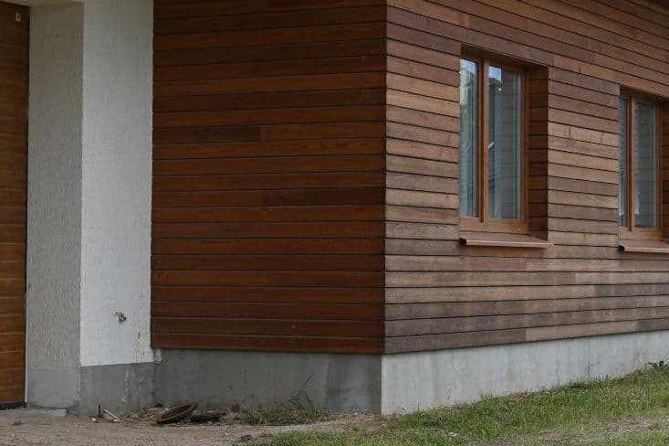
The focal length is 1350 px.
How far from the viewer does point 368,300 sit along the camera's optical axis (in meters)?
8.84

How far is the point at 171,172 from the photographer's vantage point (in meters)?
9.48

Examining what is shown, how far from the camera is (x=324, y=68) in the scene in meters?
9.01

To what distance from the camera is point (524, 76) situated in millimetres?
10818

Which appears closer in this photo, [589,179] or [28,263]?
[28,263]

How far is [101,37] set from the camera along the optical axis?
30.2 ft

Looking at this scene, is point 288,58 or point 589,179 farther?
point 589,179

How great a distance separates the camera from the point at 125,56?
30.7 ft

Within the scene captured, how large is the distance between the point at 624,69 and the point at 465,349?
355 centimetres

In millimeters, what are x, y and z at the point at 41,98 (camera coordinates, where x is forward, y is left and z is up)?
(9195, 1963, 837)

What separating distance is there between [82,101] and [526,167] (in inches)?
144

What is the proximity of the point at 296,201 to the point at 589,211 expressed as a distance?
3345mm

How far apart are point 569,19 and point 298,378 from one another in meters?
4.04

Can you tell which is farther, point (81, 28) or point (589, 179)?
point (589, 179)

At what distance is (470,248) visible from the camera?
9751mm

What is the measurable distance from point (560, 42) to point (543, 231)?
5.17 feet

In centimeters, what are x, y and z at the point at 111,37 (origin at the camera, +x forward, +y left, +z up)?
(926, 151, 126)

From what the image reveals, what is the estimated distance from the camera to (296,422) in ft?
28.5

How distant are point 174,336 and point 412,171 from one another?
201 cm

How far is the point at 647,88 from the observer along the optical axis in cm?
1237

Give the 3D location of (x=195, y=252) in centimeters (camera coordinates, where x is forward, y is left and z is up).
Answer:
(938, 95, -20)
